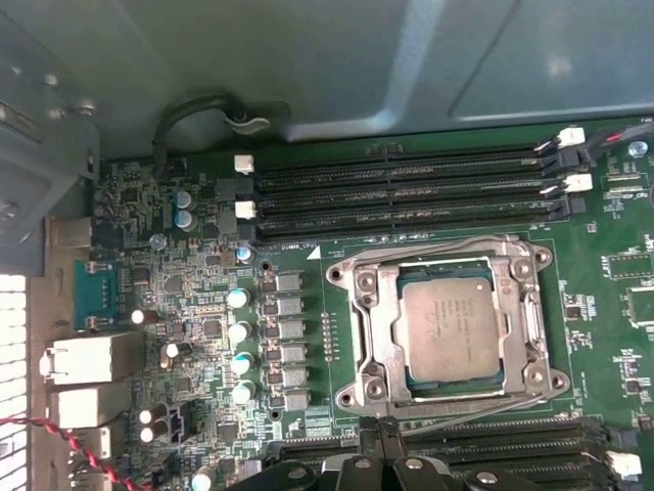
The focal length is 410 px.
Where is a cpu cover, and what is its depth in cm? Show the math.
Location: (373, 327)
Endpoints: (353, 341), (542, 318)
Apparent size = √((542 − 353)² + (341 − 318)²) = 190 px
Actual size ≈ 8.3 cm
Depth = focal length × actual size ÷ apparent size = 410 × 8.3 ÷ 190 = 17.9 cm
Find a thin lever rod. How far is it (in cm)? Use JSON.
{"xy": [482, 413], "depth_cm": 17.5}
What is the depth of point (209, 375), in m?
0.182
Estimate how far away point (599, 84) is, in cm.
16.2
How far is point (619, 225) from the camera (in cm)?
18.6
